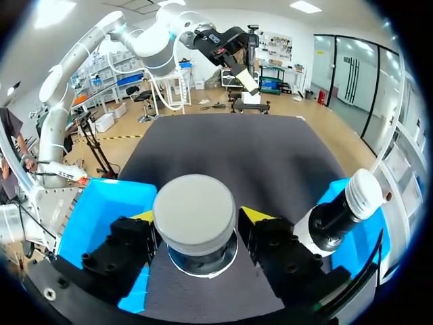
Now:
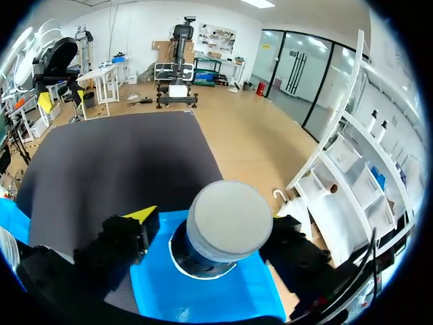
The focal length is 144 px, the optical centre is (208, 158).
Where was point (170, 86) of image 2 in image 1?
[242, 93]
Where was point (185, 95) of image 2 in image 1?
[258, 103]
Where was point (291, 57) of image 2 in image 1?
[346, 63]
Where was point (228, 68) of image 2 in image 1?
[290, 75]
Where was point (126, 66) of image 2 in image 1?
[192, 71]
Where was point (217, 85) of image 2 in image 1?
[282, 93]
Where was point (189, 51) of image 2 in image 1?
[254, 58]
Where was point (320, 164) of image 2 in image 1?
[379, 173]
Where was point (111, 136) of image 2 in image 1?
[252, 130]
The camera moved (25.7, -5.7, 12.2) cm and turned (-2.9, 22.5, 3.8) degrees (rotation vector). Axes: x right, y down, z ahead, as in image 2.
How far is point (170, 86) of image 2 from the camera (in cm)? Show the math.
Match in image 1: (242, 93)
Lens distortion: too large to triangulate
Depth ≈ 201.3 cm
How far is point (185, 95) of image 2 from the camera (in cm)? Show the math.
Match in image 1: (258, 103)
Lens distortion: too large to triangulate
Depth ≈ 216.4 cm
